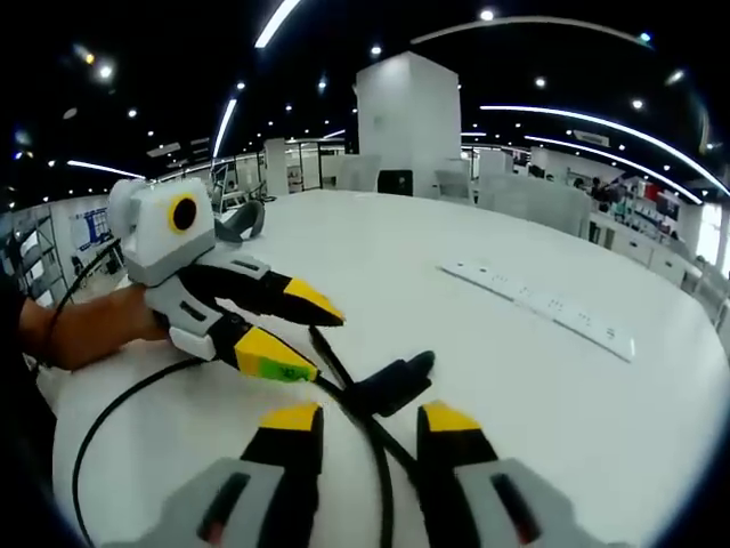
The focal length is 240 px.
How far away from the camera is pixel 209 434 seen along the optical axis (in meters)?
0.116

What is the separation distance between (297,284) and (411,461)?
0.144 metres

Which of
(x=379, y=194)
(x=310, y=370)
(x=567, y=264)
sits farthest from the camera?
(x=379, y=194)

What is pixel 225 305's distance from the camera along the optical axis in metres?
0.268

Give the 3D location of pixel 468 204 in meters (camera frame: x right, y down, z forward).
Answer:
(1.022, -0.857, 2.184)

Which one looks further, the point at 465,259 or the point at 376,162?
the point at 376,162

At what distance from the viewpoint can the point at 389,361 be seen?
185 millimetres

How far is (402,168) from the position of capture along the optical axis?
2.539 meters

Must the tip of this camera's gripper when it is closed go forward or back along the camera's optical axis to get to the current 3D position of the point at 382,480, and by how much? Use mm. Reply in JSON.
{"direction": "back", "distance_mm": 30}

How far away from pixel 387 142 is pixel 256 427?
306.6cm

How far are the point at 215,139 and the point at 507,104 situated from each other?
6.690 m

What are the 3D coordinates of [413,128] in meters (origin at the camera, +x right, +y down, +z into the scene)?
(0.510, -1.781, 2.199)

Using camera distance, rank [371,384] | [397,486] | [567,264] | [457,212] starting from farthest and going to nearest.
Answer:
[457,212] → [567,264] → [371,384] → [397,486]

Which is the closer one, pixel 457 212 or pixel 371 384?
pixel 371 384

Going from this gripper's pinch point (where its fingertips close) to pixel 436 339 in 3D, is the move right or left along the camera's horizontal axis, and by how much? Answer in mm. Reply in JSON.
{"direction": "right", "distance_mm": 50}

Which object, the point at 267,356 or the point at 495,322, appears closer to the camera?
the point at 267,356

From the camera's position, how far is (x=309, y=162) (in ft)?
19.108

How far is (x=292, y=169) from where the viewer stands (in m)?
6.113

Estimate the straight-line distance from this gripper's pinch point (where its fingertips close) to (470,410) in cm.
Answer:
6.4

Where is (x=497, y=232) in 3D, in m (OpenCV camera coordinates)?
(0.331, -0.145, 0.535)

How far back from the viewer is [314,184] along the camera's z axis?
6079mm

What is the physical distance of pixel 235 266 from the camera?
16.6 cm

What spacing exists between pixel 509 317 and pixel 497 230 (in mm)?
430

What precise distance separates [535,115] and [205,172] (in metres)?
8.504

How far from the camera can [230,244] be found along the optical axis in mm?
460

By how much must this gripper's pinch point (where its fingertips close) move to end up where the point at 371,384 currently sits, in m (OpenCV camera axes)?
(-0.009, 0.011, 0.031)

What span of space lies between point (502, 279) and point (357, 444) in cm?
28.6
